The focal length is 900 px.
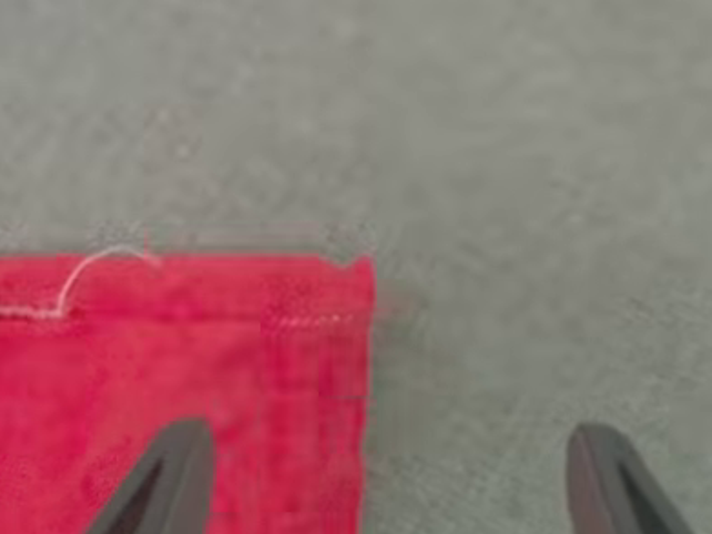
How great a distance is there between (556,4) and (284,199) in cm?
7.4

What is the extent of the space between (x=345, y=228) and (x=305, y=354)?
1.06 inches

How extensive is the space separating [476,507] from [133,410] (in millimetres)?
66

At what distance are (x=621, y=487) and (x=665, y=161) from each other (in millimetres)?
107

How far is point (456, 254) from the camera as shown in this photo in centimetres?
18.0

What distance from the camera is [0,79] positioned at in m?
0.18

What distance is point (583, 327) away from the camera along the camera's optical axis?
0.18 metres

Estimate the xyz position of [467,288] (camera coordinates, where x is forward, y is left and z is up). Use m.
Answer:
(0.179, -0.022, -0.005)

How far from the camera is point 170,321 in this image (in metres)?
0.17

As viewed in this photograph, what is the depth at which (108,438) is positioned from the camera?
159 millimetres

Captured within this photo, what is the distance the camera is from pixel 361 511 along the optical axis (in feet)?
0.55

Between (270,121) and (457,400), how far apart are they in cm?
6.8

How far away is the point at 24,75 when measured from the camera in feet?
0.60

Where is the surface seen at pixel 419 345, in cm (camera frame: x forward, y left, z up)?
(17.6, -1.3, -1.6)

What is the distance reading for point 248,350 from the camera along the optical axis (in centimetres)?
16.7

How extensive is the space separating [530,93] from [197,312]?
0.273 ft

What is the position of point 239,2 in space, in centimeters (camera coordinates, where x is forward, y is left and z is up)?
(19.1, 2.4, 5.5)

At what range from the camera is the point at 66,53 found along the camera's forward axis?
186 mm
